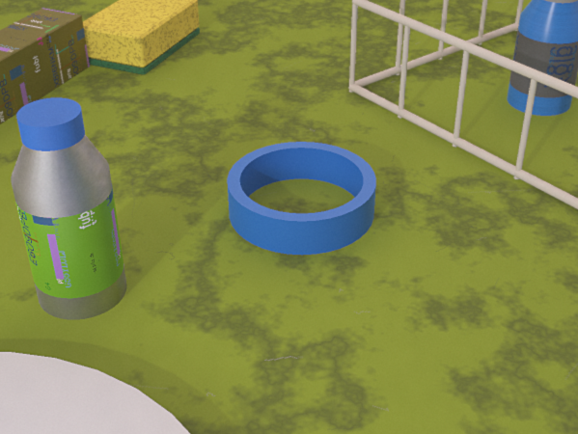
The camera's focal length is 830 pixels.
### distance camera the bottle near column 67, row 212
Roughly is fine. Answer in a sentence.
Judging by eye, the bottle near column 67, row 212 is 40 centimetres from the camera.

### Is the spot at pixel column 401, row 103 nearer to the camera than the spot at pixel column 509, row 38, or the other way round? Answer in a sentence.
Comparing how far the spot at pixel column 509, row 38 and the spot at pixel column 401, row 103 are from the camera, the nearer is the spot at pixel column 401, row 103.

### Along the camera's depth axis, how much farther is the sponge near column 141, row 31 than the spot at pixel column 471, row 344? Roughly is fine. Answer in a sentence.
In this image, the sponge near column 141, row 31 is behind the spot at pixel column 471, row 344 by roughly 25 centimetres.

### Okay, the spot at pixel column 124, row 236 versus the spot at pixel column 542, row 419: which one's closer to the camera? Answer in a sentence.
The spot at pixel column 124, row 236 and the spot at pixel column 542, row 419 differ in depth, and the closer of them is the spot at pixel column 542, row 419.

